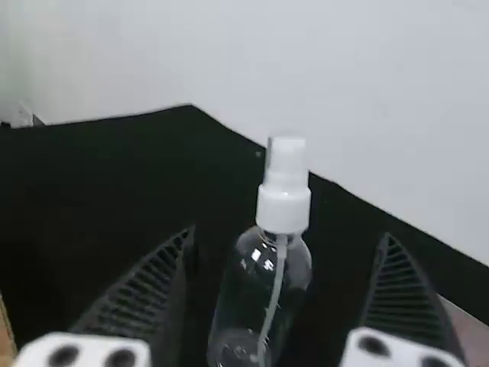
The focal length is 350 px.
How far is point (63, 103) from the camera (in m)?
0.871
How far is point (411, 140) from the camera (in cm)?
37.9
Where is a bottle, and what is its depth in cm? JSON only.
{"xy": [269, 267], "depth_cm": 15.5}
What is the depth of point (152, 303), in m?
0.091
